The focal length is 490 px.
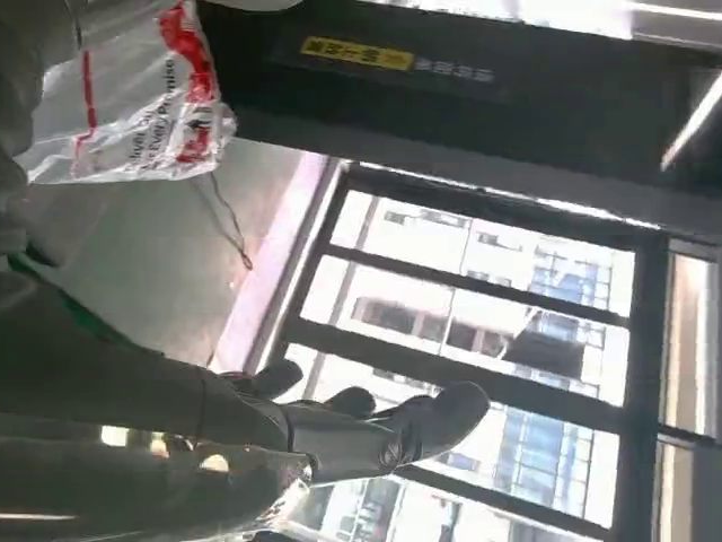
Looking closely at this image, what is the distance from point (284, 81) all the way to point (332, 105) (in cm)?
4.1

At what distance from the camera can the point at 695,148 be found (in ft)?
0.907

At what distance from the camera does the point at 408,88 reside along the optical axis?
314 mm

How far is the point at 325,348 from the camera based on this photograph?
1909mm

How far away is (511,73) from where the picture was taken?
0.317m

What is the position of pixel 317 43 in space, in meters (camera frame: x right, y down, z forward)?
(-0.031, -0.160, 0.343)

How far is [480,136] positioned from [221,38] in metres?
0.202

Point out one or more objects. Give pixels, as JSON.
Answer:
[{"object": "parcel", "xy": [141, 102]}]

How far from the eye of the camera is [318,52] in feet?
1.109

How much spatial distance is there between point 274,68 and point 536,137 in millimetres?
178

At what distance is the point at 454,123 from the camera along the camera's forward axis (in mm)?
296

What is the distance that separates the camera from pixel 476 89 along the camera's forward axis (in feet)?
1.019

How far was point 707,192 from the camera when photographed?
0.865 feet

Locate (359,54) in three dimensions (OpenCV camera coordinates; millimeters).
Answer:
(-1, -148, 334)

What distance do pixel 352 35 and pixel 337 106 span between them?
0.074 meters
